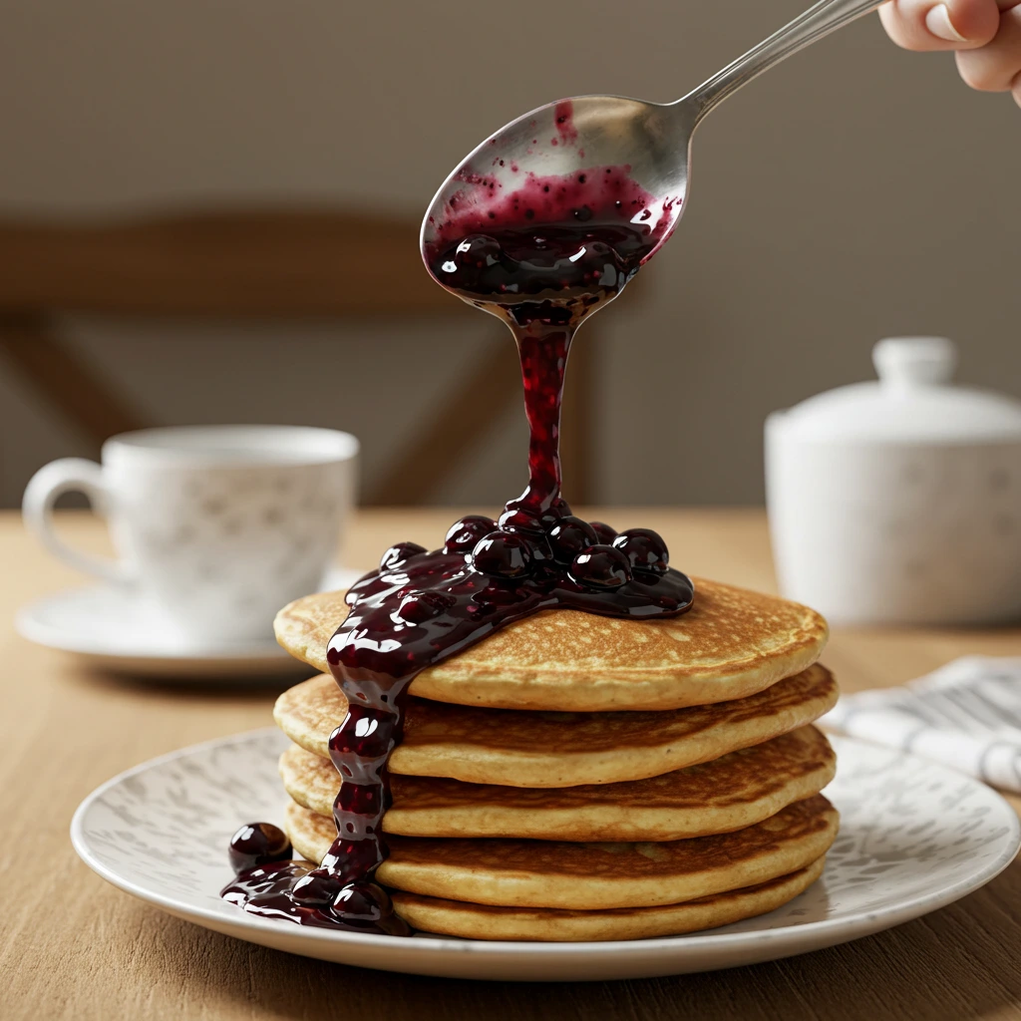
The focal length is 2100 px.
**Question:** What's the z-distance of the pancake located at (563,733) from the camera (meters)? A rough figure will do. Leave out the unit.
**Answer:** 0.43

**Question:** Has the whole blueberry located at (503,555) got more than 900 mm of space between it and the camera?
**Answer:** no

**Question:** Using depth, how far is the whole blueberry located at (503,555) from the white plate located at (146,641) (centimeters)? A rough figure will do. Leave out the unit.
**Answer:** 27

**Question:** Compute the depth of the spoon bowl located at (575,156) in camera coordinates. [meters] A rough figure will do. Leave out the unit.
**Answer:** 0.50

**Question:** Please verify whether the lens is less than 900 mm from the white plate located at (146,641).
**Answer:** yes

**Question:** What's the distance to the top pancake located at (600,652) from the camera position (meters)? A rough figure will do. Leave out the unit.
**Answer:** 0.43

